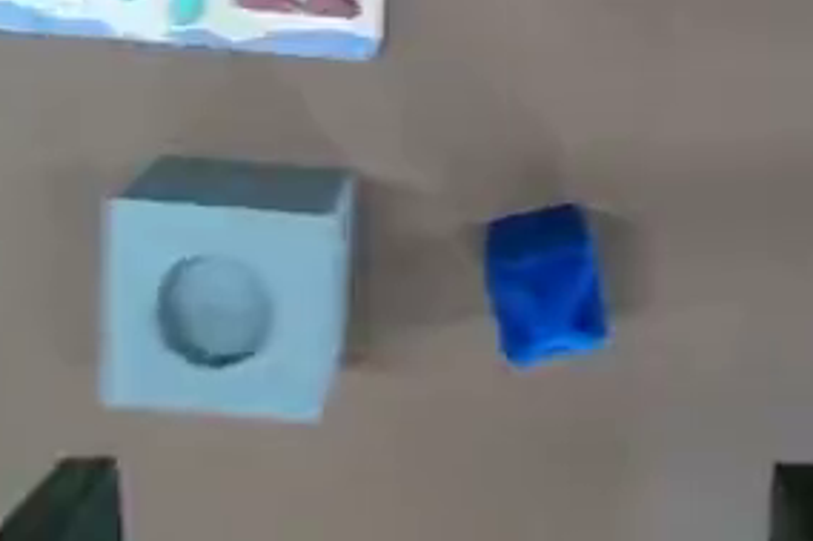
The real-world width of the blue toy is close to 4.9 cm.
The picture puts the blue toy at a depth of 46.6 cm.
